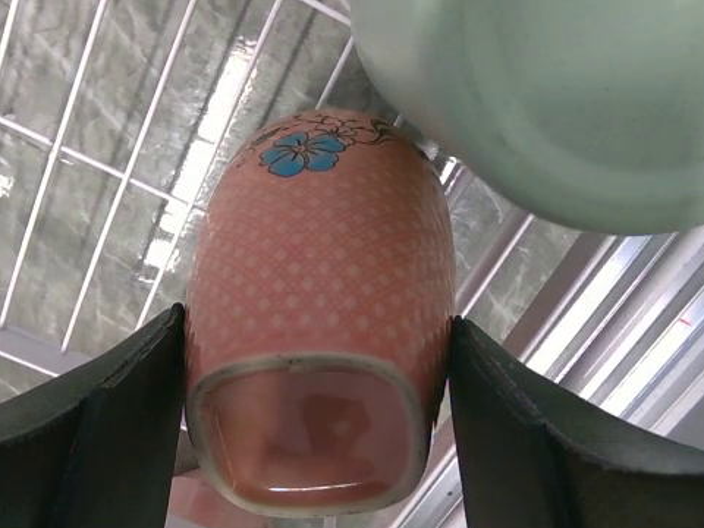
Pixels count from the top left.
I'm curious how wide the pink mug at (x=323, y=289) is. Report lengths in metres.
Around 0.059 m.
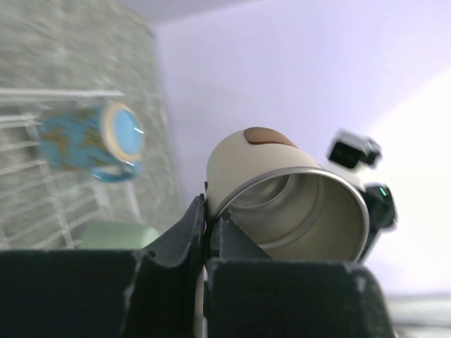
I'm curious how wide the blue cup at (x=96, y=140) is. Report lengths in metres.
Around 0.147 m.
